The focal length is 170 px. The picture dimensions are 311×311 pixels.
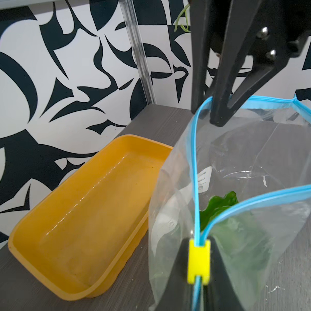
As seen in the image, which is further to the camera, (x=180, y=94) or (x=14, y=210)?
(x=180, y=94)

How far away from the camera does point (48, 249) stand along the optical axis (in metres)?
0.447

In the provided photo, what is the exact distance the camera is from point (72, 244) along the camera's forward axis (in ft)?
1.454

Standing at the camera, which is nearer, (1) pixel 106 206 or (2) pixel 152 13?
(1) pixel 106 206

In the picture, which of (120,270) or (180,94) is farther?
(180,94)

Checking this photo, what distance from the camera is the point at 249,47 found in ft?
0.323

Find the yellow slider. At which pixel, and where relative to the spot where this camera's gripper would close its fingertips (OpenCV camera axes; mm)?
[198,265], offset (-5, -7, -26)

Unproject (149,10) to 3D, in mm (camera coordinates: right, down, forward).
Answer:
(-17, -495, 639)

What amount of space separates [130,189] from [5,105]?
12.89 inches

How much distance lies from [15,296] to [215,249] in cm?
48.6

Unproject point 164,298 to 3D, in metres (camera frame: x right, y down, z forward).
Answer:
(0.004, 0.045, 0.061)

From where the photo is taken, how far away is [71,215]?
49.8 centimetres

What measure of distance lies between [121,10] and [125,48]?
11.6 centimetres

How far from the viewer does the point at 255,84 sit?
4.81 inches

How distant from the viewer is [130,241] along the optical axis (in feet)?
1.159

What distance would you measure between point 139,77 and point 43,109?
417mm

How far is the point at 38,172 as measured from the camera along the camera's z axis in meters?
0.550

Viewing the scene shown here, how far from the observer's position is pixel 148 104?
0.847 metres
